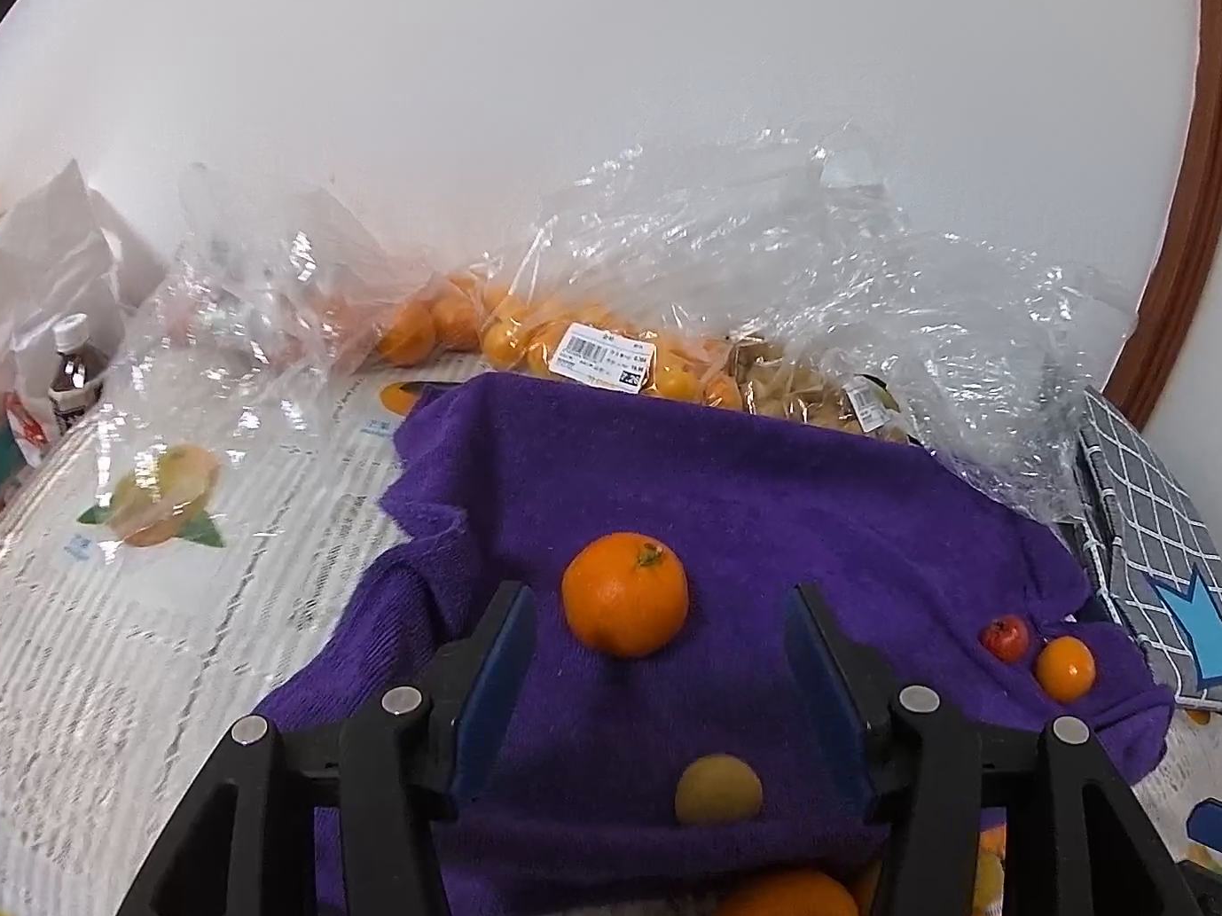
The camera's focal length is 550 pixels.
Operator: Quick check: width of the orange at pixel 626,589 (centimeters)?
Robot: 4.1 centimeters
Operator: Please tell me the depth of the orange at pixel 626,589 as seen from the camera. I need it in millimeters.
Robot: 166 millimeters
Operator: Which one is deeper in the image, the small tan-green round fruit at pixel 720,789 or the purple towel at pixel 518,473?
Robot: the purple towel
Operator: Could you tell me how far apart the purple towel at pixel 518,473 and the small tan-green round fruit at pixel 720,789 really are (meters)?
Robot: 0.160 meters
